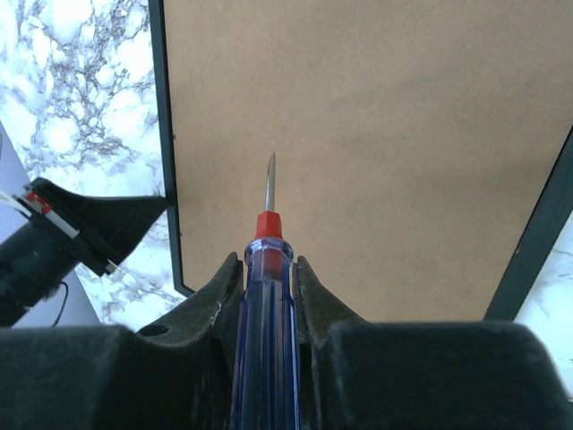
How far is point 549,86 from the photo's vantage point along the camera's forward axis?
17.6cm

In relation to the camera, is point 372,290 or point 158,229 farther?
point 158,229

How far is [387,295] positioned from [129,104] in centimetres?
33.9

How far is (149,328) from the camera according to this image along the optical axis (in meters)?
0.076

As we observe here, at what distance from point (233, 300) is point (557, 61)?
0.195m

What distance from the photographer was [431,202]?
0.746 feet

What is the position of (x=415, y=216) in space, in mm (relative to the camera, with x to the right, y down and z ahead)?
(85, -1, 236)

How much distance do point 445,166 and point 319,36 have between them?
0.118 metres

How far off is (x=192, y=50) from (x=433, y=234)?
24.5 centimetres

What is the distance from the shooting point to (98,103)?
0.426 meters

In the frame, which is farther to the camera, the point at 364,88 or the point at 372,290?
the point at 372,290

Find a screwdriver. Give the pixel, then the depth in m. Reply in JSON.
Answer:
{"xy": [266, 313], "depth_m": 0.109}

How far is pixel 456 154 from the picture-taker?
20.9cm

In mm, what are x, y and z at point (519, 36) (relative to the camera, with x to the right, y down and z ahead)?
(118, -93, 178)

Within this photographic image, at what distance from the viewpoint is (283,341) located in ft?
0.333

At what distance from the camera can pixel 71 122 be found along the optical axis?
48.2cm

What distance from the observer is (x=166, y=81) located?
32.8 cm

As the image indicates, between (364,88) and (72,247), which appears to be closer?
(364,88)
